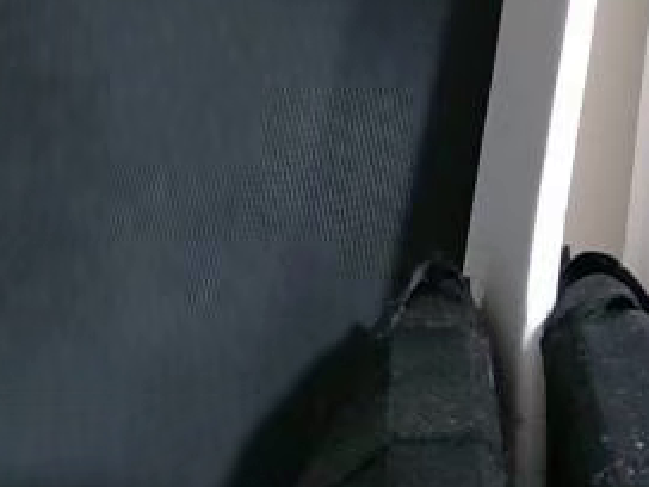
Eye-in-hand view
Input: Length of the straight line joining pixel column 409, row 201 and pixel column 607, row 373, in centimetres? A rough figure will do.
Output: 5cm.
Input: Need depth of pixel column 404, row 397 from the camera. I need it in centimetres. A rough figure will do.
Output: 7cm.
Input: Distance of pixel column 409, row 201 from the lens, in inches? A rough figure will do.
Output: 5in.
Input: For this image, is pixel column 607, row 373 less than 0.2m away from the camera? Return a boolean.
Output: True
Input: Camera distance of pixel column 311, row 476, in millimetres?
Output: 71mm.
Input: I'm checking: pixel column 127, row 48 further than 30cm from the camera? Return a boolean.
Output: False
